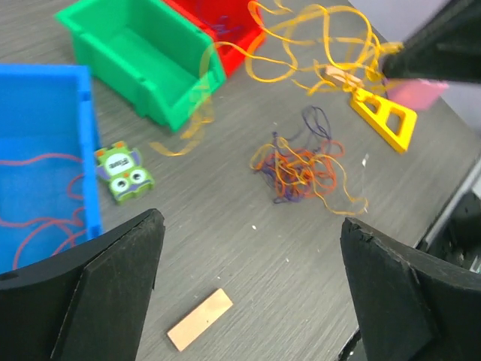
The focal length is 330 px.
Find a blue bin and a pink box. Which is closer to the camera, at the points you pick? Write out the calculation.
Blue bin: pixel (17, 109), depth ~ 33.8 cm
Pink box: pixel (413, 94), depth ~ 59.4 cm
Depths: 33.8 < 59.4
Closer to the camera: blue bin
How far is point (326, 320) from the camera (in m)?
0.418
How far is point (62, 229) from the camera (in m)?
0.359
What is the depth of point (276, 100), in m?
0.532
